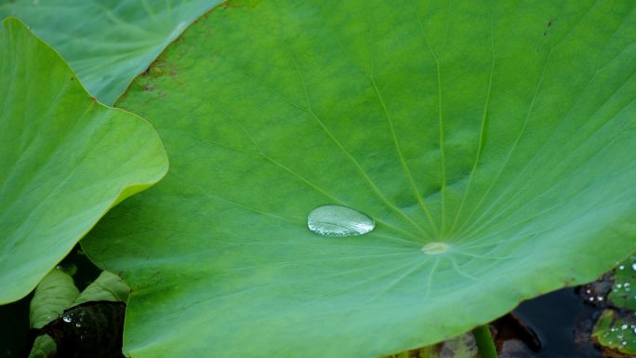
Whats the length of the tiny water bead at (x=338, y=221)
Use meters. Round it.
It's about 0.04 m long.
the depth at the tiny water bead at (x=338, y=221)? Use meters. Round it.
Its depth is about 0.69 m.
